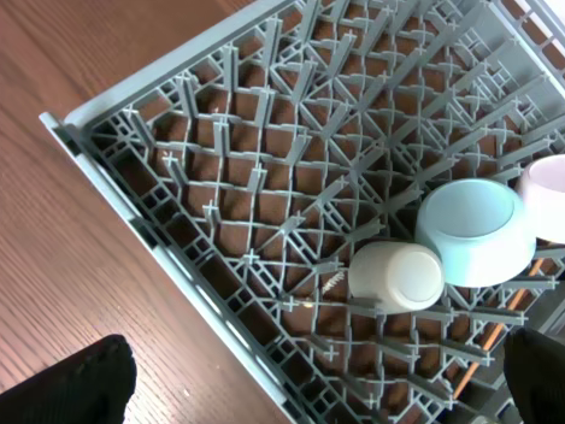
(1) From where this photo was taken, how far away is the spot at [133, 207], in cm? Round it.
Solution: 34 cm
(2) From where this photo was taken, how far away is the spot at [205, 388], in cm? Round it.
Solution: 40 cm
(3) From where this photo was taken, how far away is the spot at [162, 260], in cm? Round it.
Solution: 32 cm
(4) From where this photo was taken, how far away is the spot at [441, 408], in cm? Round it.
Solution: 41 cm
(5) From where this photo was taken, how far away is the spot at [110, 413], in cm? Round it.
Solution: 9 cm
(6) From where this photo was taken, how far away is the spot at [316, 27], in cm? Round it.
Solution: 47 cm
